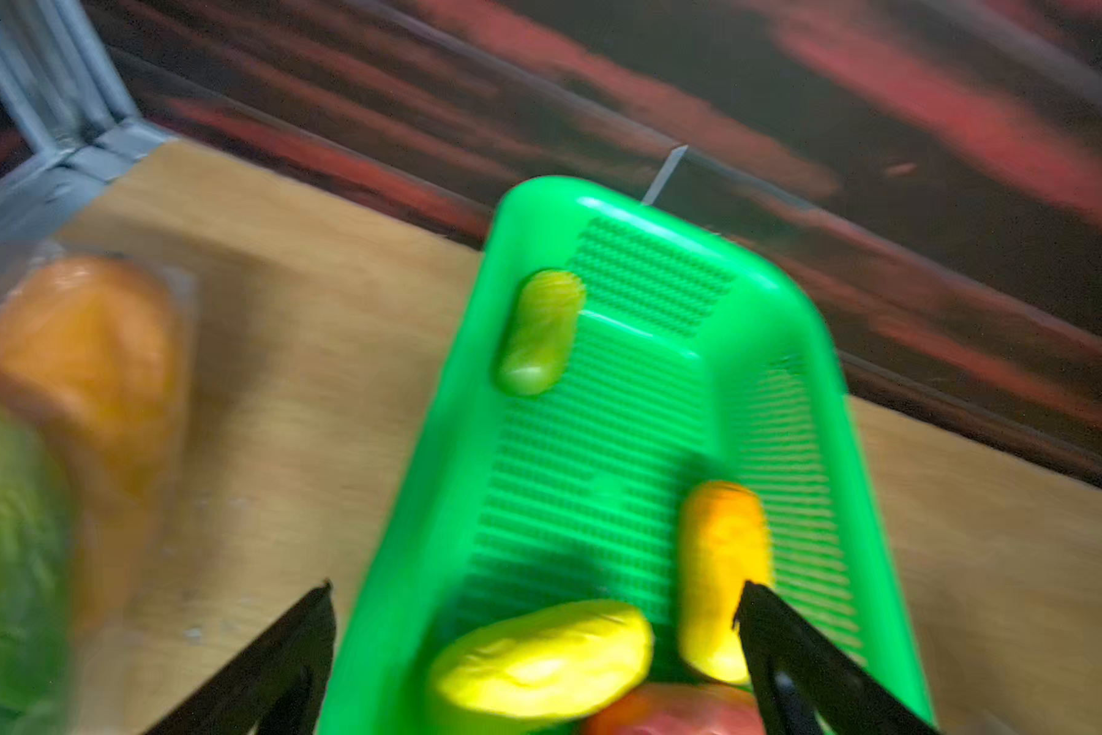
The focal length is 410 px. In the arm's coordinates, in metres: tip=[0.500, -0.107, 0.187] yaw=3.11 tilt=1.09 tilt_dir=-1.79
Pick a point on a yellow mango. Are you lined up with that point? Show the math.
Yellow mango: pixel (538, 661)
Where the gripper would land if lowered straight down: (431, 641)
Error right in the picture: about 0.048 m
Error up in the picture: about -0.008 m
Picture right, in the arm's axes = (cos(yaw), sin(yaw)) = (cos(3.11), sin(3.11)) = (-1.000, 0.032)
Picture up, in the arm's axes = (-sin(yaw), cos(yaw)) = (-0.032, -1.000)
Move = error right * picture right + error up * picture up = 0.048 * (-1.000, 0.032) + (-0.008) * (-0.032, -1.000) = (-0.048, 0.010) m
New position = tip + move = (0.500, -0.107) + (-0.048, 0.010) = (0.452, -0.097) m
Length of the move = sqrt((-0.048)^2 + 0.010^2) = 0.049 m
Lined up (within 0.02 m)? 0.049 >= 0.02, so no
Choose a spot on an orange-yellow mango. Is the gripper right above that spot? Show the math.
Orange-yellow mango: pixel (723, 572)
Where the gripper would land if lowered straight down: (431, 641)
Error right in the picture: about 0.159 m
Error up in the picture: about 0.032 m
Picture right, in the arm's axes = (cos(yaw), sin(yaw)) = (cos(3.11), sin(3.11)) = (-1.000, 0.032)
Picture up, in the arm's axes = (-sin(yaw), cos(yaw)) = (-0.032, -1.000)
Move = error right * picture right + error up * picture up = 0.159 * (-1.000, 0.032) + 0.032 * (-0.032, -1.000) = (-0.160, -0.027) m
New position = tip + move = (0.500, -0.107) + (-0.160, -0.027) = (0.340, -0.134) m
Length of the move = sqrt((-0.160)^2 + (-0.027)^2) = 0.162 m
Lined up (within 0.02 m)? 0.162 >= 0.02, so no
